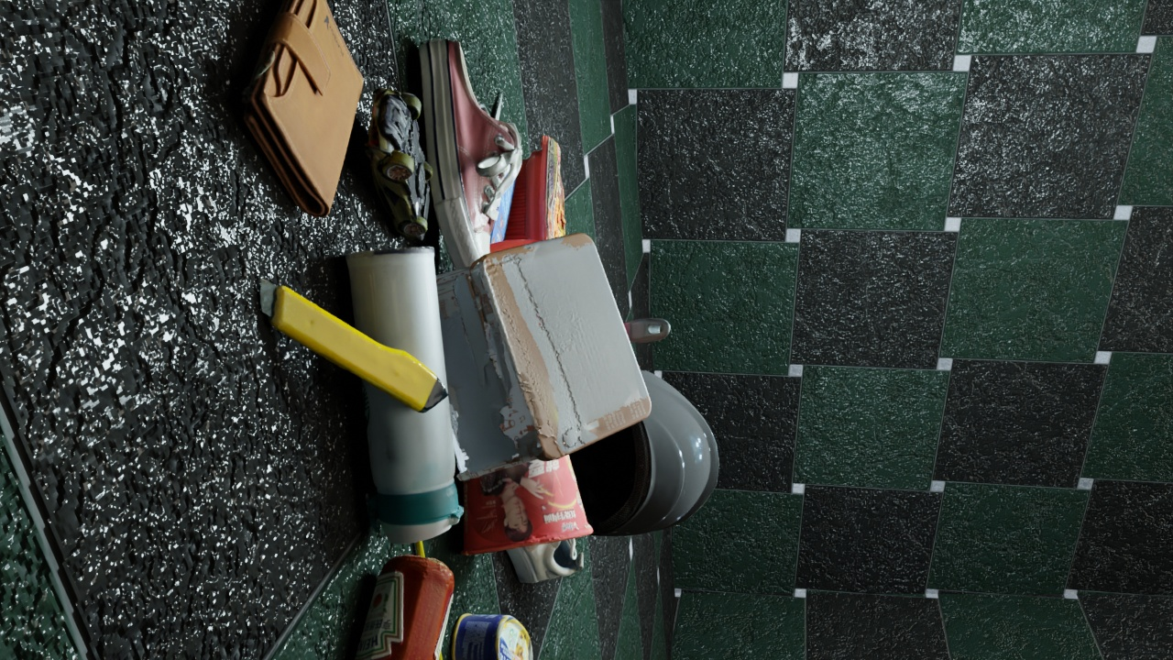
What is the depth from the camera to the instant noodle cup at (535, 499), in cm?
87.7
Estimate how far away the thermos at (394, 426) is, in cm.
64.9
